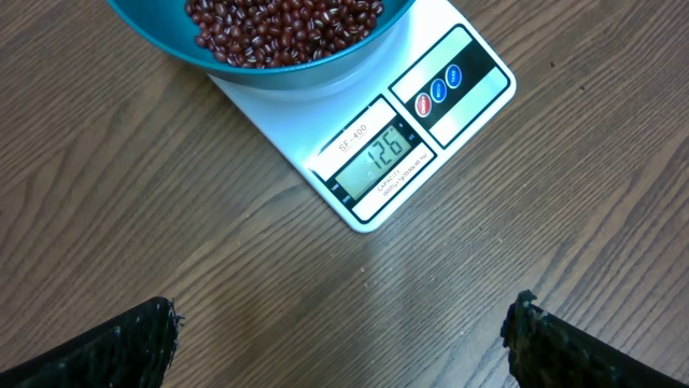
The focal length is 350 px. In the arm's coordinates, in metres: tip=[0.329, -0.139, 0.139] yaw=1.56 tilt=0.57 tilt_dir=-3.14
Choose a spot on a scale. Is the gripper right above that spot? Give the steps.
Scale: at (432, 119)
Going straight down, the gripper lands at: (345, 268)
Error right in the image ≈ 0.056 m
Error up in the image ≈ 0.099 m
Image right, in the arm's axes = (cos(yaw), sin(yaw)) = (cos(1.56), sin(1.56)) = (0.011, 1.000)
Image up, in the arm's axes = (-sin(yaw), cos(yaw)) = (-1.000, 0.011)
Move = error right * image right + error up * image up = 0.056 * (0.011, 1.000) + 0.099 * (-1.000, 0.011) = (-0.098, 0.057) m
Target = tip + move = (0.329, -0.139) + (-0.098, 0.057) = (0.231, -0.082) m
Length of the move = sqrt((-0.098)^2 + 0.057^2) = 0.113 m
Lined up (within 0.02 m)? 0.113 >= 0.02, so no
